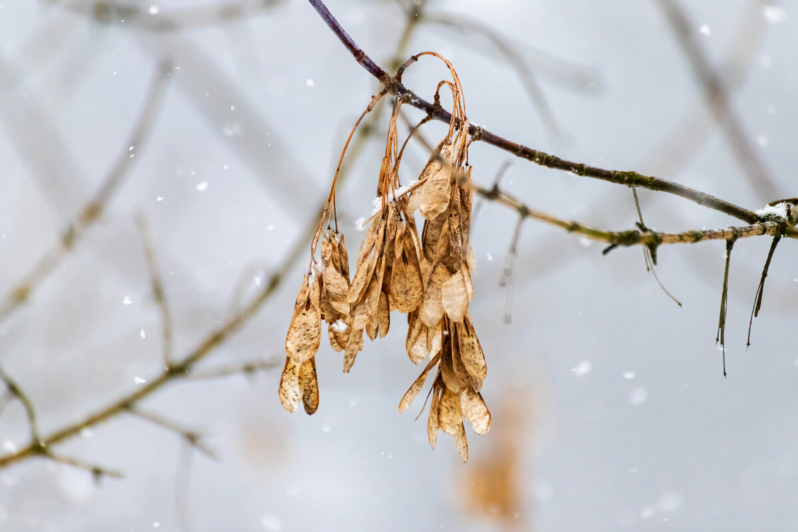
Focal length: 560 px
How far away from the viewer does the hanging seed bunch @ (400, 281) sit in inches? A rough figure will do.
about 8 inches
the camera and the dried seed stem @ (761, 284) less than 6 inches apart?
nope
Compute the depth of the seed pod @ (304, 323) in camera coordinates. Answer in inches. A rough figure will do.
about 9 inches
